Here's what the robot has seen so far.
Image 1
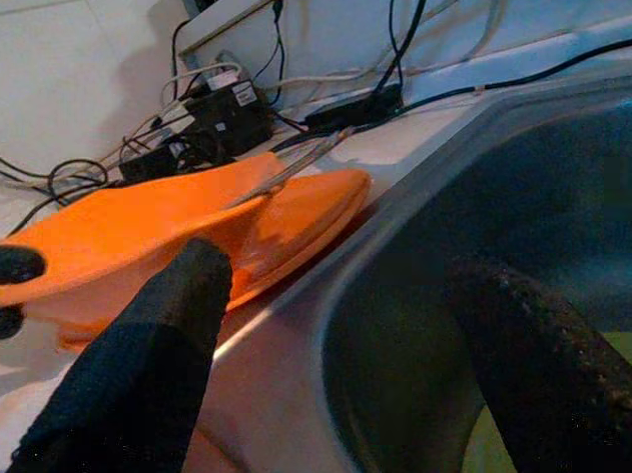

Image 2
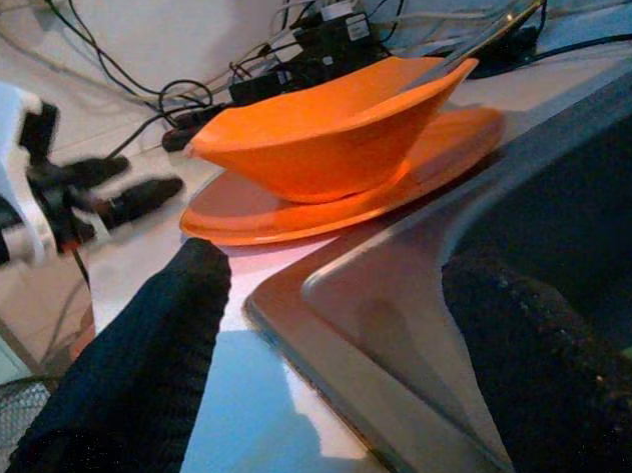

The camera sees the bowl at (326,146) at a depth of 0.204 metres.
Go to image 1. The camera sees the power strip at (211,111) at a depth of 0.664 metres.
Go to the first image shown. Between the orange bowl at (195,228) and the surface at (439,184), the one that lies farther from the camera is the surface at (439,184).
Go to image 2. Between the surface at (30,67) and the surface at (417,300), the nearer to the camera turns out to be the surface at (417,300).
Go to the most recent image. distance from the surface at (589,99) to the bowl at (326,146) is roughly 0.234 metres
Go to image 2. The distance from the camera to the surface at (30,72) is 0.638 metres.
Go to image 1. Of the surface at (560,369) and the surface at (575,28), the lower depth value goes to the surface at (560,369).
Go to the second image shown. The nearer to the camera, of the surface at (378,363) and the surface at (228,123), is the surface at (378,363).
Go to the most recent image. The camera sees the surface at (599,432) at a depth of 0.054 metres.
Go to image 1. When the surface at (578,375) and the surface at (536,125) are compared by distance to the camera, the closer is the surface at (578,375).
